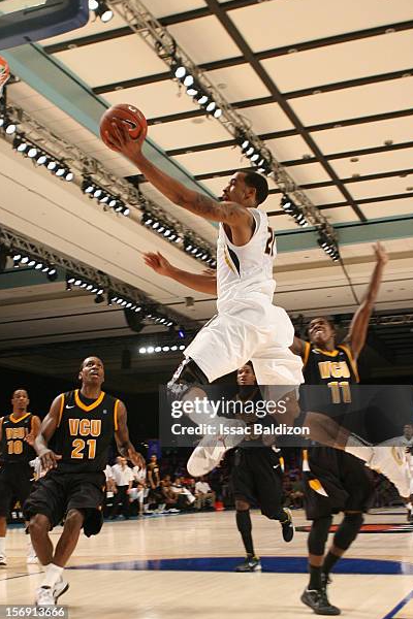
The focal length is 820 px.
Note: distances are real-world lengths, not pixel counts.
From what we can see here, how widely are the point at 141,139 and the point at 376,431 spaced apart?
25.4 m

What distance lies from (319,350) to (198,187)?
9102mm

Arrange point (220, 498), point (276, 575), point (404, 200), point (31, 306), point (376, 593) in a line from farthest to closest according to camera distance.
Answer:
point (220, 498) → point (31, 306) → point (404, 200) → point (276, 575) → point (376, 593)

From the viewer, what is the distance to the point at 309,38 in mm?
9471

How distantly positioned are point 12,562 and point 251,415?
9.64ft

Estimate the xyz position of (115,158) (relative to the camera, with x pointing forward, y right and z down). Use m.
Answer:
(12.65, -1.41, -2.33)

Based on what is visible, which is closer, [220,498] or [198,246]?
[198,246]

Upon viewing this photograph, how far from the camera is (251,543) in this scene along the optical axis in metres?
7.08

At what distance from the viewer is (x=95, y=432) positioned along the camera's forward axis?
560cm

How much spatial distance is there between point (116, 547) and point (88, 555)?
1.21 meters

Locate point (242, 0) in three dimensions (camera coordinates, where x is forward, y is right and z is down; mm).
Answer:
(8816, 382, -3318)

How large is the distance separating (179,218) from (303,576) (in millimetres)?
9389

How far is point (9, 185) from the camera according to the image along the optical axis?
1255cm

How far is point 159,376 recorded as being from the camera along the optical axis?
98.8 feet

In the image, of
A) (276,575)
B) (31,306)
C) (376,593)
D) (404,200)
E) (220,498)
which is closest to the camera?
(376,593)

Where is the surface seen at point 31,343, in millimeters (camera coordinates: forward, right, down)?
(25005, -5328, 1022)

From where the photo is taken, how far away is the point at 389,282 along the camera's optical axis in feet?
60.4

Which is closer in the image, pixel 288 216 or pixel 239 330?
pixel 239 330

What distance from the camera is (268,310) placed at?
12.6ft

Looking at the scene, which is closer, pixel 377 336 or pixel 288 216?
pixel 288 216

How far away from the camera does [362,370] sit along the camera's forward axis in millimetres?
26616

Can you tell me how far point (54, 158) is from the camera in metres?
11.7

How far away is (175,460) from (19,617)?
2385cm
